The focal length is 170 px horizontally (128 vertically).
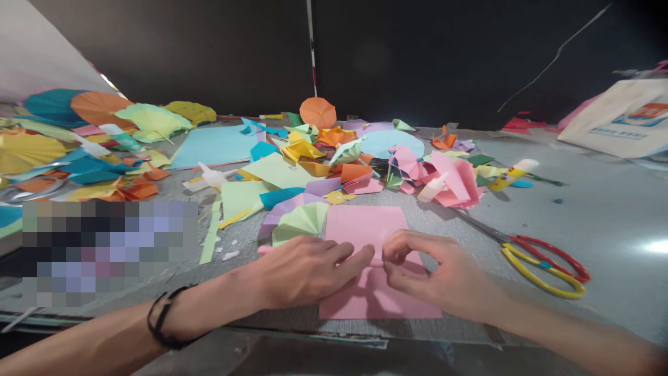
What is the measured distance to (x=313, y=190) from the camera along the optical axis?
0.332 metres

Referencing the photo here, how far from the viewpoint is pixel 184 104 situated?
2.052ft

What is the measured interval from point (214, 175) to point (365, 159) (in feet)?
1.089

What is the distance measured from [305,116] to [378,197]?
0.478 meters

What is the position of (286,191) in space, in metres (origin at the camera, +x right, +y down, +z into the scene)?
(-0.109, 0.014, 0.331)

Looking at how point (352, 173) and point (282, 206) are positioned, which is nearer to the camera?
point (282, 206)

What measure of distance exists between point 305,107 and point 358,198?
0.488 metres

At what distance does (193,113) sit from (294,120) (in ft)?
1.370

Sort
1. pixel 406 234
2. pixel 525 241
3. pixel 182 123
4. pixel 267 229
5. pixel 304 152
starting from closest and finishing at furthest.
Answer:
pixel 406 234 < pixel 267 229 < pixel 525 241 < pixel 304 152 < pixel 182 123

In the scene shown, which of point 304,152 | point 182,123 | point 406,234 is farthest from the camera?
point 182,123

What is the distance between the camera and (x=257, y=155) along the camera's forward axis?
0.404 metres

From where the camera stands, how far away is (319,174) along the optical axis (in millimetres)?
404

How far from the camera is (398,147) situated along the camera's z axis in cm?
42.7

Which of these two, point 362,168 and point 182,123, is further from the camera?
point 182,123

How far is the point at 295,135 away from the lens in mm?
495

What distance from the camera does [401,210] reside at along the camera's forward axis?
13.50 inches

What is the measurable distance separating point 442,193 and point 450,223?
81 millimetres

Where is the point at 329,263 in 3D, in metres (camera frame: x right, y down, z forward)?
(-0.012, 0.102, 0.167)

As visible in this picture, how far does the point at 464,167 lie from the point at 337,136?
0.314 metres

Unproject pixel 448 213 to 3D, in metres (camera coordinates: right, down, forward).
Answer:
(0.216, 0.075, 0.345)

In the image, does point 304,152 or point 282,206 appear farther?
point 304,152

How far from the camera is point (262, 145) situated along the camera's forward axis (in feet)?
1.384

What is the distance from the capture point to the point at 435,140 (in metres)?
0.621
